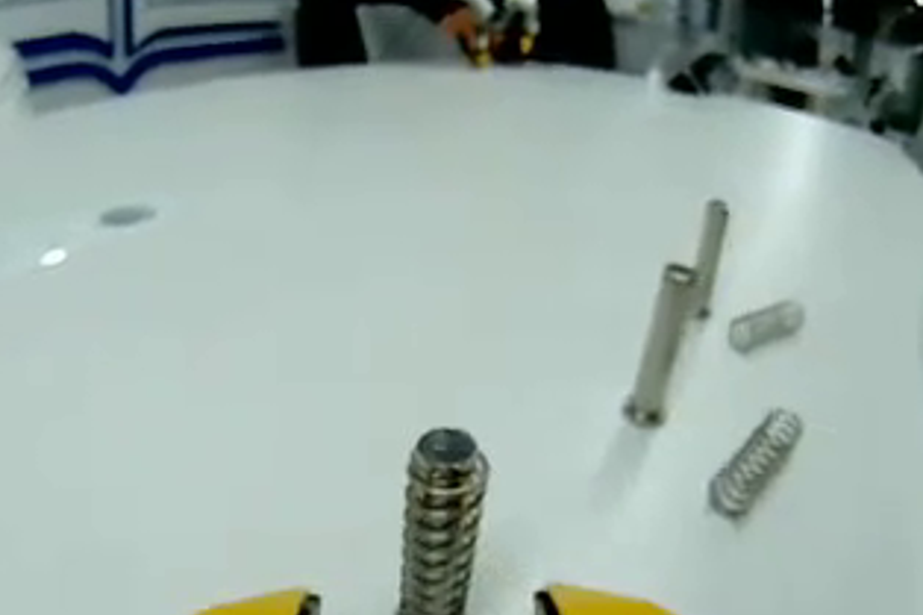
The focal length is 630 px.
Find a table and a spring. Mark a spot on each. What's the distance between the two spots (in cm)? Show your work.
Table: pixel (345, 289), depth ~ 30.0 cm
Spring: pixel (445, 528), depth ~ 11.5 cm
Offset in the image plane ~ 6.3 cm
Depth offset = 30.0 - 11.5 = 18.5 cm
Total distance = sqrt(offset in the image plane**2 + depth offset**2) = sqrt(6.3**2 + 18.5**2) = 19.5 cm
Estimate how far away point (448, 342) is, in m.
0.259
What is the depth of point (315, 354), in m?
0.246
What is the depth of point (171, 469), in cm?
18.1
